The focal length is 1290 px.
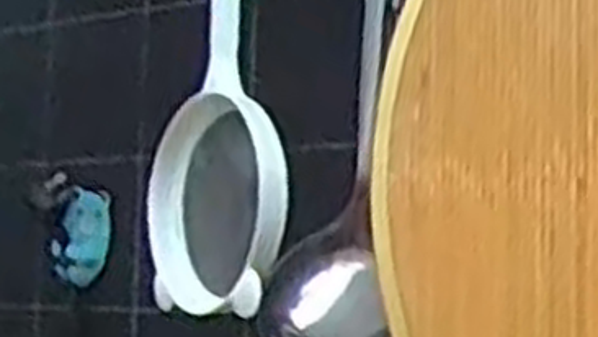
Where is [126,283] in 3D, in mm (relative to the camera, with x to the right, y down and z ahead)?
(-133, 89, 1027)

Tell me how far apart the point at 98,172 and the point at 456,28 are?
1.477 feet

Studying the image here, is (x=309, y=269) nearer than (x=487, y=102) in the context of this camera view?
No

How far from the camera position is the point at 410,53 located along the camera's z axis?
0.620 m

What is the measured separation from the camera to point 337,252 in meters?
0.679

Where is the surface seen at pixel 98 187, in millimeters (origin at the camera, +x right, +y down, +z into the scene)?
(-151, 14, 1002)

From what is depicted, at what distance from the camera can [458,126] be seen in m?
0.605

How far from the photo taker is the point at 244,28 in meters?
0.737

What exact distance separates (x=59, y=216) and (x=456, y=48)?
481 mm

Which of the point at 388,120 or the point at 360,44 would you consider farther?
the point at 360,44

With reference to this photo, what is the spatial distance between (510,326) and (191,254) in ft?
0.743

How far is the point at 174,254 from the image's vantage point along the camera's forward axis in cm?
76.0

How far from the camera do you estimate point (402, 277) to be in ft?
2.012

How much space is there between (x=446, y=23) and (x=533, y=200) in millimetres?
95

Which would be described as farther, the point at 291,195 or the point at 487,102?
the point at 291,195

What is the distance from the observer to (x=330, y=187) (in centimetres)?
69.0

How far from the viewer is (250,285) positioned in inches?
26.97

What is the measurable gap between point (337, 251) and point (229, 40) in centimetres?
14.0

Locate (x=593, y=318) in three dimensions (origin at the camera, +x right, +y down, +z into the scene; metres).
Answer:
(0.131, 0.067, 0.571)

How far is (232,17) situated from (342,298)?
183 mm

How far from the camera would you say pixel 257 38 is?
0.734 m
